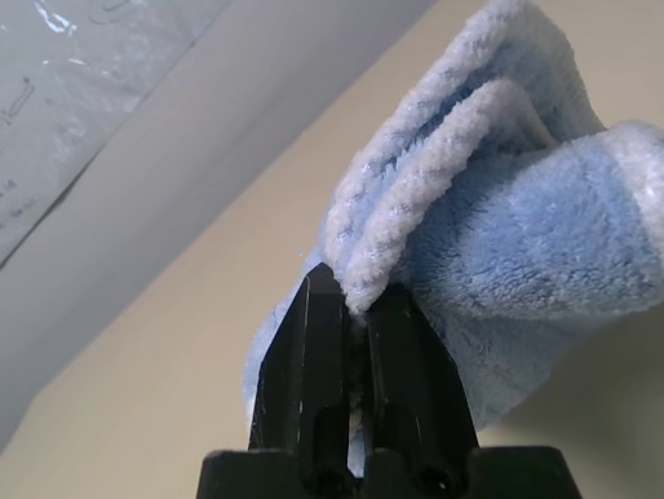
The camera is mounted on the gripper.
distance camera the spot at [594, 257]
about 9.9 centimeters
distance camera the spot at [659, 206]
about 9.3 centimeters
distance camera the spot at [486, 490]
about 6.4 centimeters
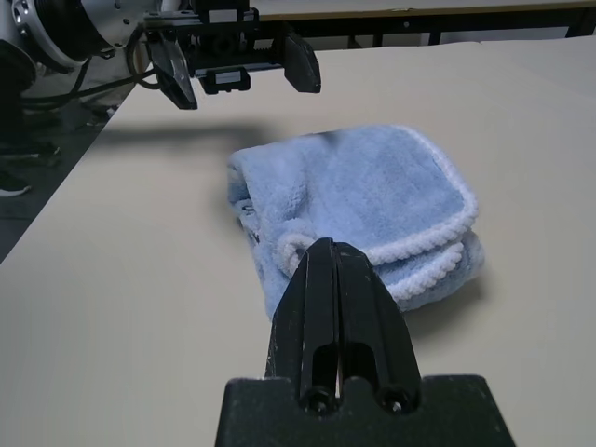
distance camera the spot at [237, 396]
about 6.2 centimeters
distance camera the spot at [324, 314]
about 8.8 centimeters
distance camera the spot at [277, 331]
about 8.5 centimeters
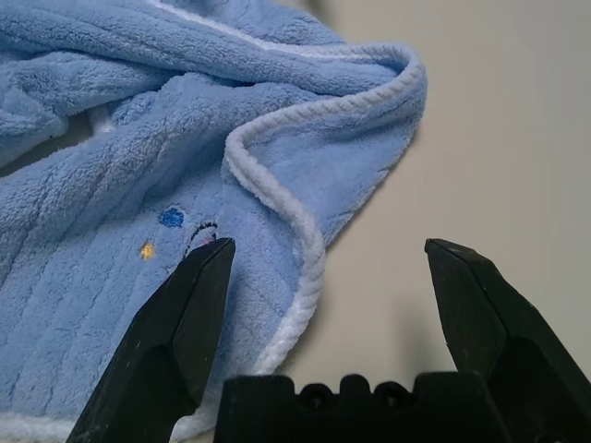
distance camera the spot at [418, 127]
about 22.4 centimeters
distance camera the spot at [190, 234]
about 16.2 centimeters
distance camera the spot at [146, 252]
about 15.7 centimeters
